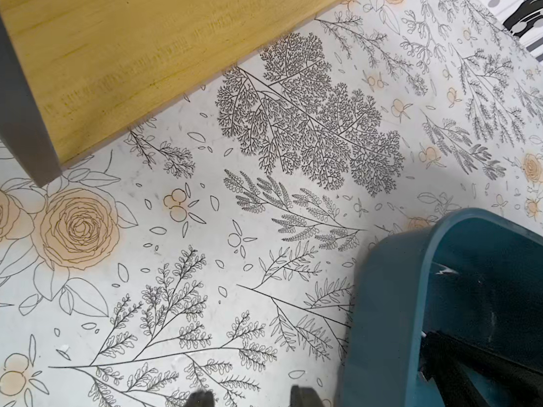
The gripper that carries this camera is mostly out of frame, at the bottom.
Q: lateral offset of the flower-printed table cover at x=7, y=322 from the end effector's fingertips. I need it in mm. 110 millimetres to the left.
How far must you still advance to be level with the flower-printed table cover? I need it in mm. 53 millimetres.
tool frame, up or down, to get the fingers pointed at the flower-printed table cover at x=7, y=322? Down.
